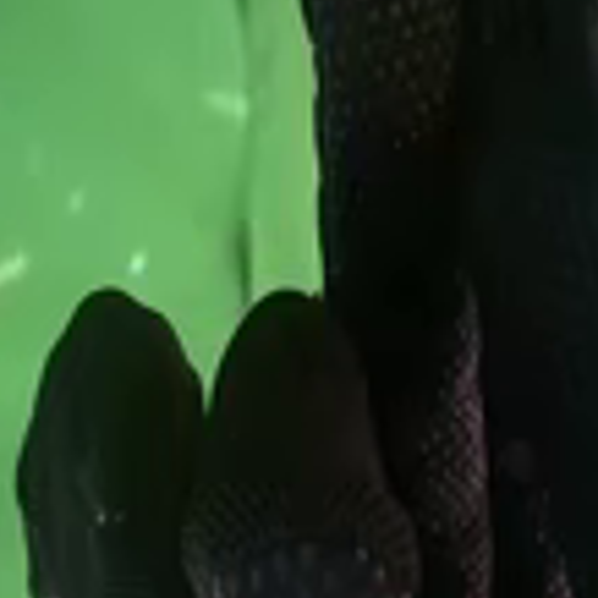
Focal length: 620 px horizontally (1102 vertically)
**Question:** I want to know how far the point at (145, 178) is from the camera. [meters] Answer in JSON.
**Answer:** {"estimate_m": 1.141}

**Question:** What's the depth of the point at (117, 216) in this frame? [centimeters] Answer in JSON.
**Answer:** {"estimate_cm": 112.5}

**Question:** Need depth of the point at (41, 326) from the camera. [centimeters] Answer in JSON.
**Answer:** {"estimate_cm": 109.2}

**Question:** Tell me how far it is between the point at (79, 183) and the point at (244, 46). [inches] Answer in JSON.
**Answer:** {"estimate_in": 12.7}

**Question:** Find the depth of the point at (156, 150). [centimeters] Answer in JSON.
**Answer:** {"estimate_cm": 113.9}

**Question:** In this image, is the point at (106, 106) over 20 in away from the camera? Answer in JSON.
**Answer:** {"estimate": true}

